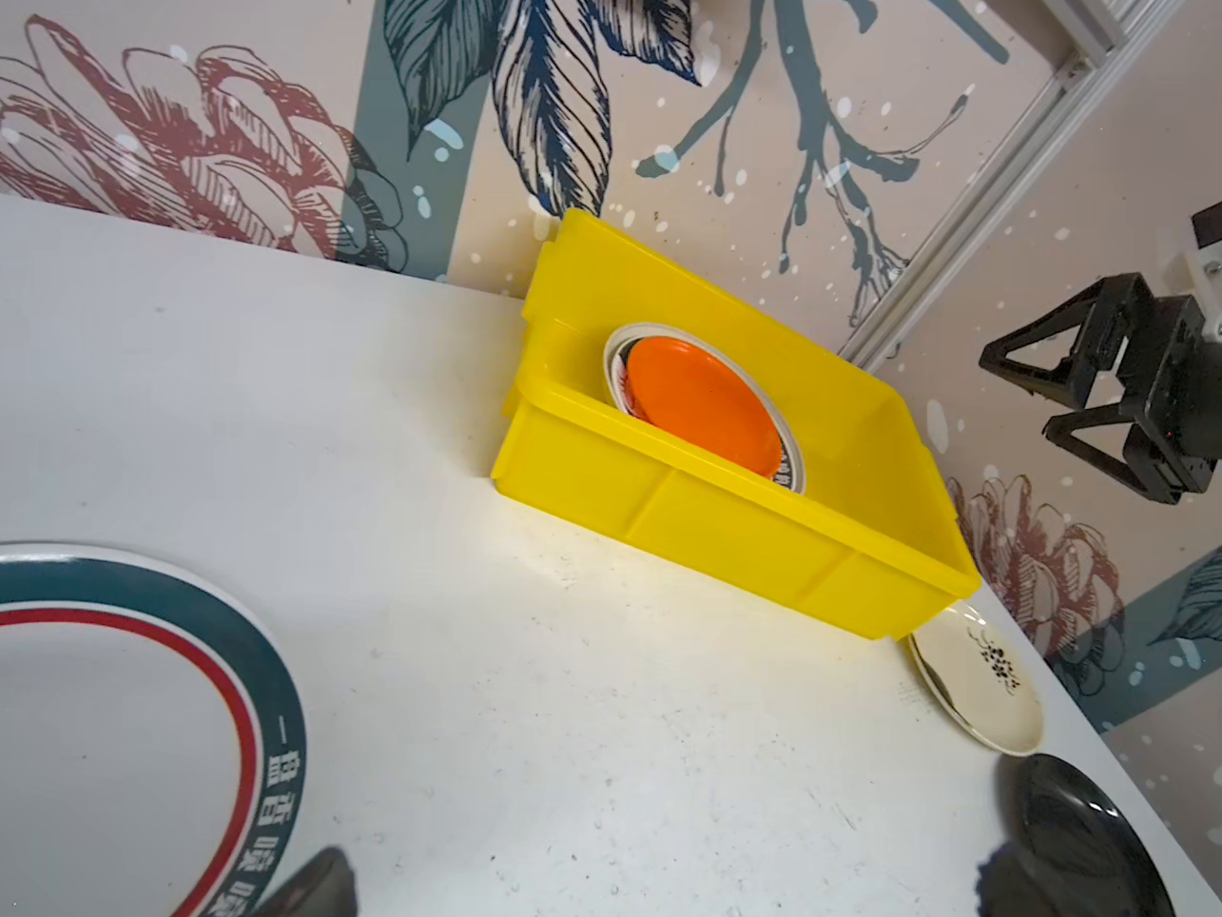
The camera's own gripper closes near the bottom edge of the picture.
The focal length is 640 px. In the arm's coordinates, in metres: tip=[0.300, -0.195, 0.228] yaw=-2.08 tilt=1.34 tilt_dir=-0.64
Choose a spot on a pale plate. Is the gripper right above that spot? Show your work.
Pale plate: at (32, 751)
Where the gripper would land: below the picture
Error right in the picture: about -0.143 m
Error up in the picture: about 0.086 m
Picture right, in the arm's axes = (cos(yaw), sin(yaw)) = (cos(-2.08), sin(-2.08)) = (-0.487, -0.873)
Picture up, in the arm's axes = (-sin(yaw), cos(yaw)) = (0.873, -0.487)
Move = error right * picture right + error up * picture up = -0.143 * (-0.487, -0.873) + 0.086 * (0.873, -0.487) = (0.145, 0.083) m
Target = tip + move = (0.300, -0.195) + (0.145, 0.083) = (0.445, -0.112) m
Distance to move = sqrt(0.145^2 + 0.083^2) = 0.167 m
Lined up (within 0.02 m)? 0.167 >= 0.02, so no
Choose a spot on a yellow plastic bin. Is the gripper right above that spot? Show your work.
Yellow plastic bin: at (856, 553)
Where the gripper would land: below the picture
Error right in the picture: about 0.229 m
Error up in the picture: about 0.278 m
Picture right, in the arm's axes = (cos(yaw), sin(yaw)) = (cos(-2.08), sin(-2.08)) = (-0.487, -0.873)
Picture up, in the arm's axes = (-sin(yaw), cos(yaw)) = (0.873, -0.487)
Move = error right * picture right + error up * picture up = 0.229 * (-0.487, -0.873) + 0.278 * (0.873, -0.487) = (0.131, -0.335) m
Target = tip + move = (0.300, -0.195) + (0.131, -0.335) = (0.431, -0.530) m
Distance to move = sqrt(0.131^2 + (-0.335)^2) = 0.360 m
Lined up (within 0.02 m)? 0.360 >= 0.02, so no
